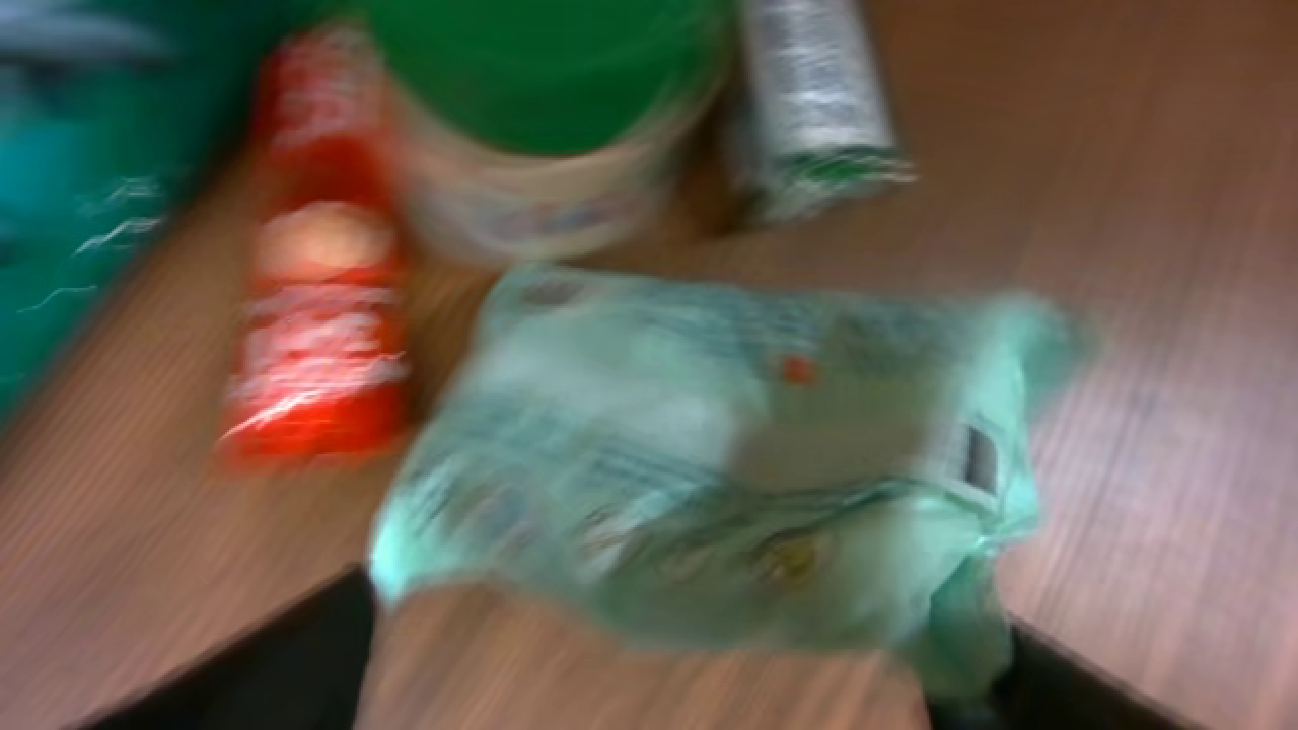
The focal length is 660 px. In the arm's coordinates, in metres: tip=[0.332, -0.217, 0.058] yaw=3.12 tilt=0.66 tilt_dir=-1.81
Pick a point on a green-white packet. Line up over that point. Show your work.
Green-white packet: pixel (718, 459)
Spot straight below the gripper: (607, 573)
Error right in the picture: about 0.025 m
Error up in the picture: about 0.024 m
Picture right, in the arm's axes = (cos(yaw), sin(yaw)) = (cos(3.12), sin(3.12)) = (-1.000, 0.022)
Picture up, in the arm's axes = (-sin(yaw), cos(yaw)) = (-0.022, -1.000)
Move = error right * picture right + error up * picture up = 0.025 * (-1.000, 0.022) + 0.024 * (-0.022, -1.000) = (-0.026, -0.023) m
New position = tip + move = (0.332, -0.217) + (-0.026, -0.023) = (0.306, -0.240) m
Distance to move = sqrt((-0.026)^2 + (-0.023)^2) = 0.035 m
Lined up already (within 0.02 m)? 0.035 >= 0.02, so no
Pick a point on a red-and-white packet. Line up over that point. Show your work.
Red-and-white packet: pixel (317, 384)
Spot straight below the gripper: (607, 573)
Error right in the picture: about -0.064 m
Error up in the picture: about 0.039 m
Picture right, in the arm's axes = (cos(yaw), sin(yaw)) = (cos(3.12), sin(3.12)) = (-1.000, 0.022)
Picture up, in the arm's axes = (-sin(yaw), cos(yaw)) = (-0.022, -1.000)
Move = error right * picture right + error up * picture up = -0.064 * (-1.000, 0.022) + 0.039 * (-0.022, -1.000) = (0.063, -0.040) m
New position = tip + move = (0.332, -0.217) + (0.063, -0.040) = (0.395, -0.257) m
Distance to move = sqrt(0.063^2 + (-0.040)^2) = 0.075 m
Lined up already (within 0.02 m)? 0.075 >= 0.02, so no
